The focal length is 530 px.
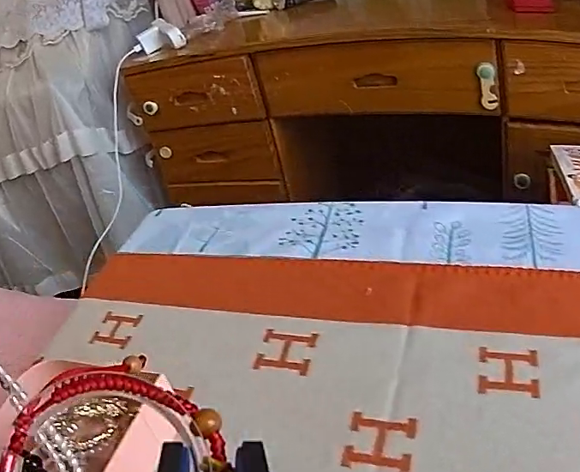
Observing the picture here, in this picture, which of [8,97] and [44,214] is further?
[44,214]

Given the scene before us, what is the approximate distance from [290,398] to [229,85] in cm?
87.6

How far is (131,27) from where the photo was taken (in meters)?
1.291

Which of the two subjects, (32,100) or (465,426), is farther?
(32,100)

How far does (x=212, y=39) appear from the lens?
45.73 inches

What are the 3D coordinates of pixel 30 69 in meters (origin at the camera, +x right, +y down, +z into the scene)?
(-0.645, -0.453, 1.191)

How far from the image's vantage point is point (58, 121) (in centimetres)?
119.4

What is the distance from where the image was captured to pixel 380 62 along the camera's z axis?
971 millimetres

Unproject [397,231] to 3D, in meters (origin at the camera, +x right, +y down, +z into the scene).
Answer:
(0.107, -0.006, 0.511)

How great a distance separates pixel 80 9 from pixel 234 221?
3.101ft

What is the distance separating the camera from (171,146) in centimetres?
126.5

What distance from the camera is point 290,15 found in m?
1.228

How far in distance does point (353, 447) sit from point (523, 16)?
0.926 metres

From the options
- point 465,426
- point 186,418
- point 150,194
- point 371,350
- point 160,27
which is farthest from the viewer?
point 150,194

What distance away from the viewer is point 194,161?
1.268 metres

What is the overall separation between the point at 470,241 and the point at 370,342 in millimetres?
157

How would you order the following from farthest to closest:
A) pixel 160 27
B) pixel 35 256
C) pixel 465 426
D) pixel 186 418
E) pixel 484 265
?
1. pixel 35 256
2. pixel 160 27
3. pixel 484 265
4. pixel 465 426
5. pixel 186 418

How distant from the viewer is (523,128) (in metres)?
0.929

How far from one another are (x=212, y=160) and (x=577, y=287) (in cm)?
98.4

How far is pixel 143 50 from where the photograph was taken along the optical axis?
1.211 m

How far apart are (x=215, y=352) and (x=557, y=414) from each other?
10.68 inches

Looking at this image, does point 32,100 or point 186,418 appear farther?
point 32,100

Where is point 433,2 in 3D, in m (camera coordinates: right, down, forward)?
(0.345, -0.547, 1.106)
